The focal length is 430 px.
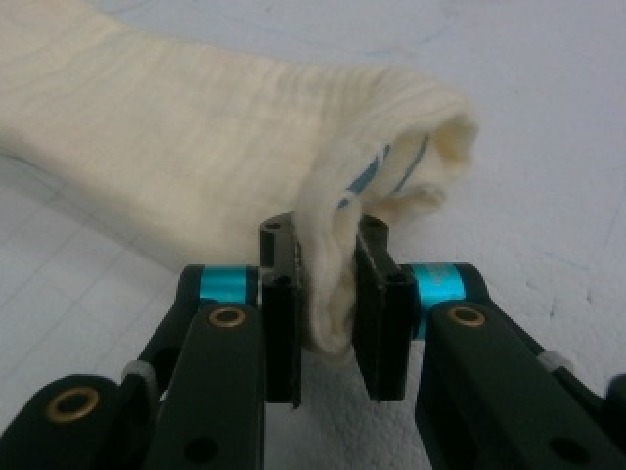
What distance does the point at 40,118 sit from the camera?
140 millimetres

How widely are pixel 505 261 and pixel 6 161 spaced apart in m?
0.17

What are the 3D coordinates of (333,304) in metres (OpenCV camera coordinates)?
(0.004, 0.015, 0.092)

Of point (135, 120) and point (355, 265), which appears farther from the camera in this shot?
point (135, 120)

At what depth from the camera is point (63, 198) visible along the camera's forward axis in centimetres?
13.7

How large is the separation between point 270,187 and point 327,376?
5.4 cm

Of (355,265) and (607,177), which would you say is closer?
(355,265)

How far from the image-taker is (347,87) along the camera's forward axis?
0.432ft

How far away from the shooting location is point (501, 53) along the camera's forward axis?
16.1 centimetres

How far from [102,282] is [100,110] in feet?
0.21

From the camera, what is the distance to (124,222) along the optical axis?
123mm

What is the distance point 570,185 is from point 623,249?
0.02 meters

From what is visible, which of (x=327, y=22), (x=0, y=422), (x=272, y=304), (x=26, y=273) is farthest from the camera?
(x=327, y=22)

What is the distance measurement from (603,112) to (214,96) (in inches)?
4.97

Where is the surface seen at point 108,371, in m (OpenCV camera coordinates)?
(-0.054, 0.036, 0.107)

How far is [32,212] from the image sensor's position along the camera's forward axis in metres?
0.14

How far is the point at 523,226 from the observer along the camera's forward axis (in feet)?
0.40

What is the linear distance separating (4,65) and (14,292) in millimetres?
96

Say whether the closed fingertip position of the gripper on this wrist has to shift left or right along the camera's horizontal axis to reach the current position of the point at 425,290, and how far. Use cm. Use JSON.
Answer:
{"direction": "right", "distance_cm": 2.1}

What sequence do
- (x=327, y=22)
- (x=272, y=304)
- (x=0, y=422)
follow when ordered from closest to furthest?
(x=272, y=304)
(x=0, y=422)
(x=327, y=22)

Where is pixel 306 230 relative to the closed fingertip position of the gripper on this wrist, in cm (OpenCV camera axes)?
(0.0, -0.7, -1.8)

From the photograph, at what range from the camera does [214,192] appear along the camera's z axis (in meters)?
0.12

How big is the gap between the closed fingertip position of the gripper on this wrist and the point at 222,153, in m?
0.04

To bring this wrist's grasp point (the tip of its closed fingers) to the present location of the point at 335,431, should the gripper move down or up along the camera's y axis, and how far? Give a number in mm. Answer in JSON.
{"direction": "down", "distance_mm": 39}

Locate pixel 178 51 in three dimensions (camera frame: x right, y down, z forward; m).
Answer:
(-0.051, -0.070, 0.157)

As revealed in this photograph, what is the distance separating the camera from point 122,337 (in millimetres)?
112
